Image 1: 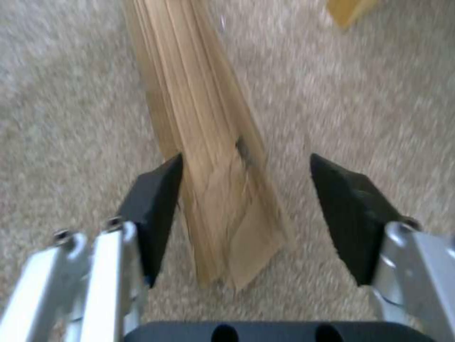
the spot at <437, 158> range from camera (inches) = 7.7
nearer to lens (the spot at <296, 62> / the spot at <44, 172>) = spot at <44, 172>
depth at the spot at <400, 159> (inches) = 7.5
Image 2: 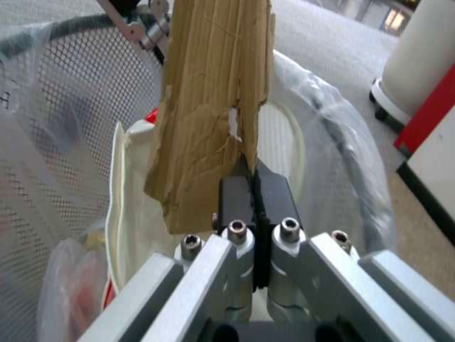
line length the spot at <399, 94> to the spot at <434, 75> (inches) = 6.1
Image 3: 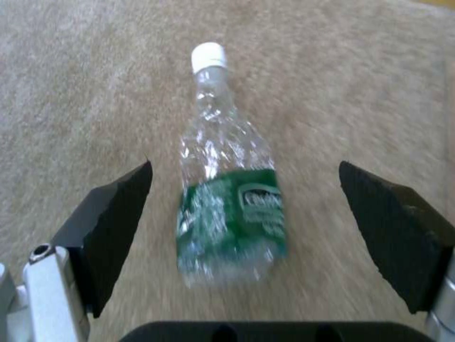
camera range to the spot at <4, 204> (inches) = 10.0
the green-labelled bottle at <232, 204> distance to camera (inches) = 7.3
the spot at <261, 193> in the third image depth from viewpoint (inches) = 7.6
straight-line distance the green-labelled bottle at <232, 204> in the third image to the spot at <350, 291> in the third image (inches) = 4.1
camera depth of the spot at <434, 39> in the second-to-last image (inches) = 40.7
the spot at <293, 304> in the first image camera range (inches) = 6.2
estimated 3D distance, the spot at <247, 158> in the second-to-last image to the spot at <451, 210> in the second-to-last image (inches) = 42.7
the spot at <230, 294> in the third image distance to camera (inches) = 7.4
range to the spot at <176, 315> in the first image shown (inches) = 5.9
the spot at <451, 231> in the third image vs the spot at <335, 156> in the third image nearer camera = spot at <451, 231> in the third image
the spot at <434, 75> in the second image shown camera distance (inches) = 42.3
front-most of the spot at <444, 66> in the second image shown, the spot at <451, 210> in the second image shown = spot at <451, 210> in the second image shown
